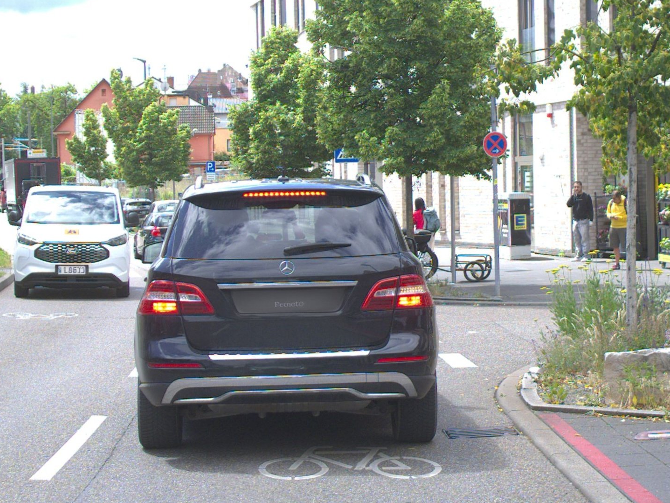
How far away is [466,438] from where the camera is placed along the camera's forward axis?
1082 cm

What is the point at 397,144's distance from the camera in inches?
1047

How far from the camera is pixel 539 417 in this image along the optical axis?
11.4m

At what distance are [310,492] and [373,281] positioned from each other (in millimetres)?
1284

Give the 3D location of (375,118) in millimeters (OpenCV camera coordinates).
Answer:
(699, -2310, 27888)

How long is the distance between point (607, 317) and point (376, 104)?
569 inches

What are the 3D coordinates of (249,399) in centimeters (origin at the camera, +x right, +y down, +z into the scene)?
(-49, 84, 921)

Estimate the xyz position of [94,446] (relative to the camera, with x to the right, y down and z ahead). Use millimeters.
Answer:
(-1614, 1296, 10730)

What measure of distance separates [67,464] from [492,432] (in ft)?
9.83

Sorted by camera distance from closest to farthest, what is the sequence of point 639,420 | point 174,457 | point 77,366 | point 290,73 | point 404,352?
1. point 404,352
2. point 174,457
3. point 639,420
4. point 77,366
5. point 290,73

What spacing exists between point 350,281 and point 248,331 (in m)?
0.66

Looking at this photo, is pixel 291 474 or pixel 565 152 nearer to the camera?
pixel 291 474

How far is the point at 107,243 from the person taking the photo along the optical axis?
89.1 ft

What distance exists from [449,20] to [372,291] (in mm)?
17703

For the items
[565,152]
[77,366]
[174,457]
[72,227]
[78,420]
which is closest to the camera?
[174,457]

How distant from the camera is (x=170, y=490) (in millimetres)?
8804

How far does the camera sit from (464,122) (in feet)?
86.6

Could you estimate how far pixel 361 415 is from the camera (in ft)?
31.5

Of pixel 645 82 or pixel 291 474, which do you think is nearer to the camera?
pixel 291 474

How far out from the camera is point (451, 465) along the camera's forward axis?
9.59 metres

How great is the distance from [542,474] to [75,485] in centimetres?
270

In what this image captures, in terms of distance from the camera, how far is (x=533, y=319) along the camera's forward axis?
2229cm

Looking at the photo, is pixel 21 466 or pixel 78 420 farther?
pixel 78 420
